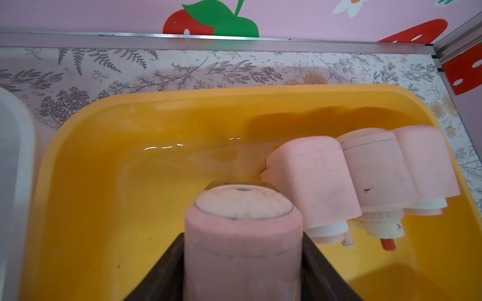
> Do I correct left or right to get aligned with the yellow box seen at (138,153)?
left
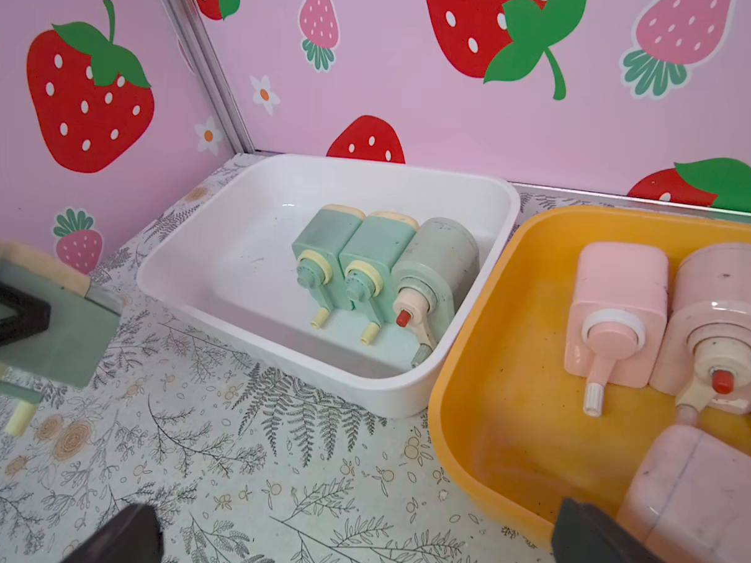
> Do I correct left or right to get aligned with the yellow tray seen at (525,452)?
right
